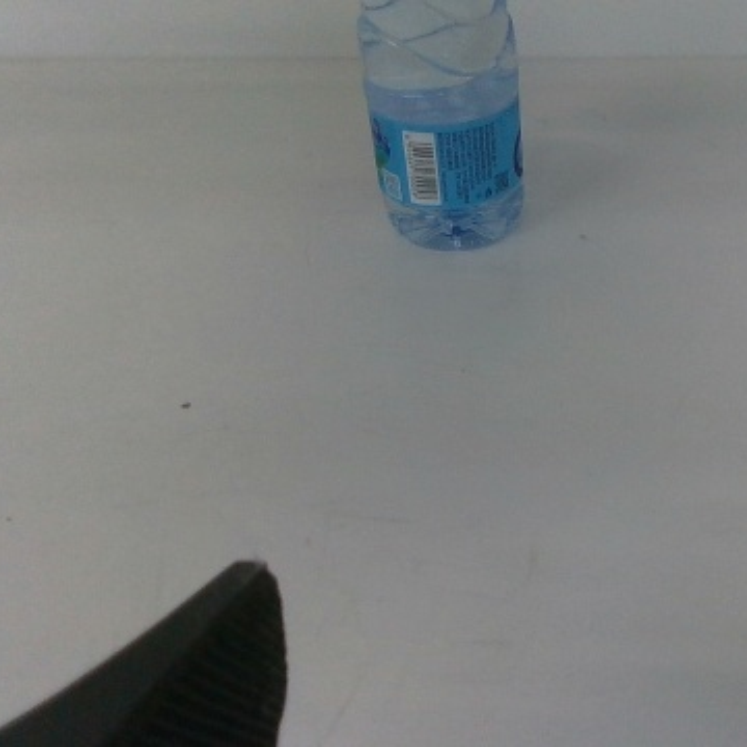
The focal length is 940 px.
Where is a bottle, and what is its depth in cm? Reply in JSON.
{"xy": [434, 42], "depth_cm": 36.7}
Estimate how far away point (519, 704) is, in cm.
24.6
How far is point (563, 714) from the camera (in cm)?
24.3
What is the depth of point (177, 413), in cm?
34.3
